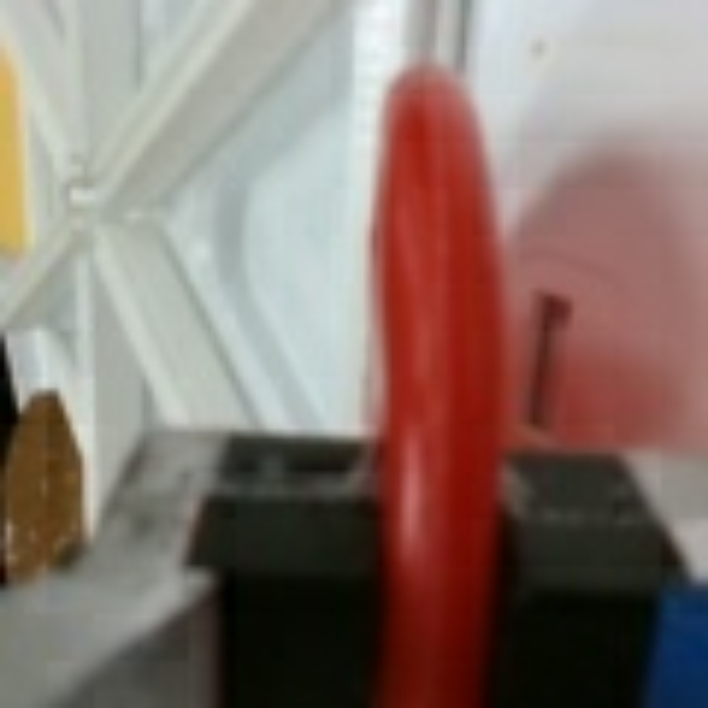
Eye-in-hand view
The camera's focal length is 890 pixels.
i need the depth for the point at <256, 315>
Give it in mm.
Approx. 150 mm.

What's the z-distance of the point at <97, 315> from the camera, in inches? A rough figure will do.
Approx. 7 in.

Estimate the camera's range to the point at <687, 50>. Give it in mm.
Approx. 76 mm.

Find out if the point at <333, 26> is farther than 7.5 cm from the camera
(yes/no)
Yes.

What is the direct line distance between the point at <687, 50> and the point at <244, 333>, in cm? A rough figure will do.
Approx. 9 cm.

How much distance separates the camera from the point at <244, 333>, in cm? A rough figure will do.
Approx. 15 cm.

